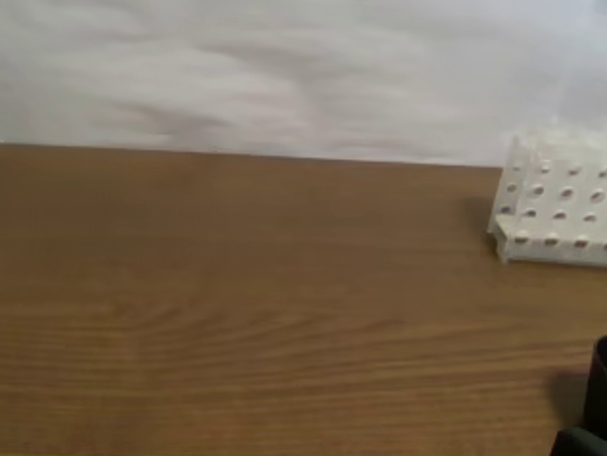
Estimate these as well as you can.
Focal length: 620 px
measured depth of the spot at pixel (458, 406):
35.1 centimeters.
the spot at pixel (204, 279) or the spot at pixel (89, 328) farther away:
The spot at pixel (204, 279).
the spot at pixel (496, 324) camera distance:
42.3 centimeters.
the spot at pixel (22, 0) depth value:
54.3 centimeters.
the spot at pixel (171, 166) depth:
58.5 centimeters.
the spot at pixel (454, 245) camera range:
50.6 centimeters.
